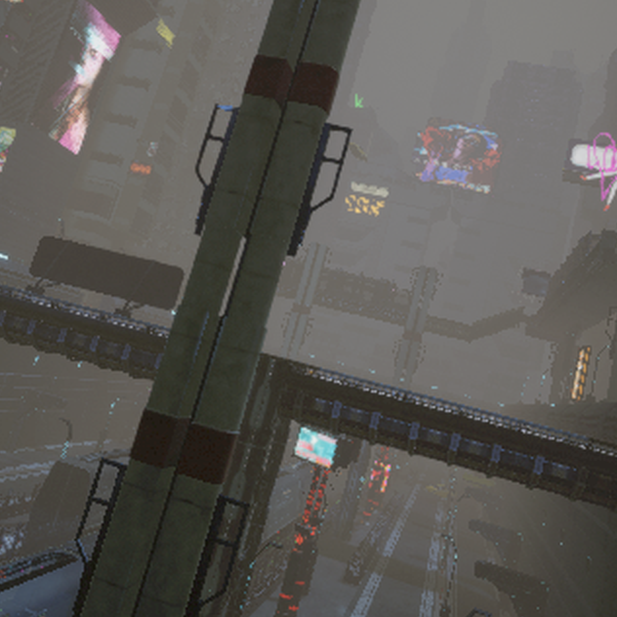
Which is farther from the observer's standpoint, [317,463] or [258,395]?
[317,463]

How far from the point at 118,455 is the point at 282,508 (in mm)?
13879

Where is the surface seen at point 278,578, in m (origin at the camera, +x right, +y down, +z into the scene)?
(-1.49, 14.71, 36.14)

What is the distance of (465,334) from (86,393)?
4176 centimetres

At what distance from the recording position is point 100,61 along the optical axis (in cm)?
6942

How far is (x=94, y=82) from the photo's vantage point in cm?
7225

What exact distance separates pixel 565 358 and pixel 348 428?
49.4 metres

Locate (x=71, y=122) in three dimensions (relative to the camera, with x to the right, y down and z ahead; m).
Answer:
(-25.68, -20.68, 69.08)

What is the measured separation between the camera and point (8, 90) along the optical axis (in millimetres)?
60354

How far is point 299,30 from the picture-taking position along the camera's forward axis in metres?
15.6

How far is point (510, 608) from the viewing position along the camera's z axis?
43103 millimetres

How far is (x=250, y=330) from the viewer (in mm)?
14432

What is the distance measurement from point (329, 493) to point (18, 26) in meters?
58.3

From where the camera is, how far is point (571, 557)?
2854 centimetres

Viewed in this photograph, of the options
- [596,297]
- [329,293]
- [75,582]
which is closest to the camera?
[75,582]

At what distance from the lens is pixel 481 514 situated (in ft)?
259

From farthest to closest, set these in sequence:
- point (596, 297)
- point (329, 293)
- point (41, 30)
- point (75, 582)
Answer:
point (329, 293) → point (41, 30) → point (596, 297) → point (75, 582)

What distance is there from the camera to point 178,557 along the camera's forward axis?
14049mm

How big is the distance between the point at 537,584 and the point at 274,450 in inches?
643

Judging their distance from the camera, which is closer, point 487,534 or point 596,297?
point 487,534

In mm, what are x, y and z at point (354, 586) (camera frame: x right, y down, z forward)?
(2995, 16808, 39737)

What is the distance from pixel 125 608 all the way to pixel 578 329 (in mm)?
56055

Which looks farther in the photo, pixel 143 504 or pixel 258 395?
pixel 258 395
